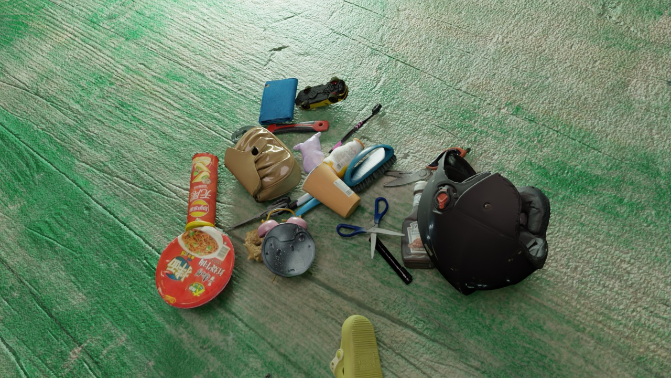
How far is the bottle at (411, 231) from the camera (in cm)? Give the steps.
Edge pixels: (417, 181), (424, 268)
Physical size parallel to the image plane ≈ 18.9 cm
Apparent size = √((424 - 417)² + (268 - 181)²) = 87 px
Focal length ≈ 480 px
Distance = focal length · physical size / apparent size = 480 · 18.9 / 87 = 104.3 cm
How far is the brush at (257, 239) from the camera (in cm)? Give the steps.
Edge pixels: (247, 259), (302, 218)
Physical size parallel to the image plane ≈ 15.9 cm
Apparent size = √((302 - 247)² + (259 - 218)²) = 69 px
Distance = focal length · physical size / apparent size = 480 · 15.9 / 69 = 110.6 cm
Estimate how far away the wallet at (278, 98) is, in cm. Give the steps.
Edge pixels: (277, 80), (277, 123)
Physical size parallel to the image plane ≈ 11.9 cm
Apparent size = 123 - 80 = 43 px
Distance = focal length · physical size / apparent size = 480 · 11.9 / 43 = 132.8 cm
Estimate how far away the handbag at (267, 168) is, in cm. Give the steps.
Edge pixels: (240, 137), (289, 191)
Physical size parallel to the image plane ≈ 18.1 cm
Apparent size = √((289 - 240)² + (191 - 137)²) = 73 px
Distance = focal length · physical size / apparent size = 480 · 18.1 / 73 = 119.0 cm
